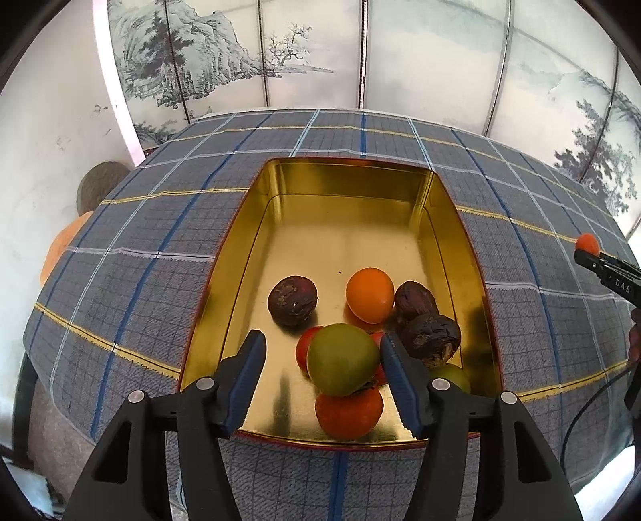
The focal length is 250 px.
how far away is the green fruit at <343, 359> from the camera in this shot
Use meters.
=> ~0.103 meters
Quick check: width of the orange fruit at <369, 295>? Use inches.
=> ~1.3 inches
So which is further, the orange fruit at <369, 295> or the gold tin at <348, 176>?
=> the gold tin
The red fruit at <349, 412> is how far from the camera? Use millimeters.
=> ~113 millimeters
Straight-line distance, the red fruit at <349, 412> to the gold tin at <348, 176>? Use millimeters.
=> ~213 millimeters
